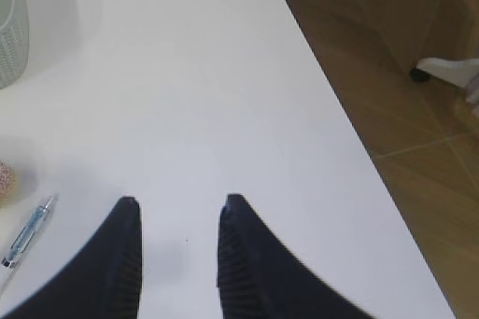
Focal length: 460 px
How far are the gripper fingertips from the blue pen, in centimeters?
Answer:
29.5 centimeters in a straight line.
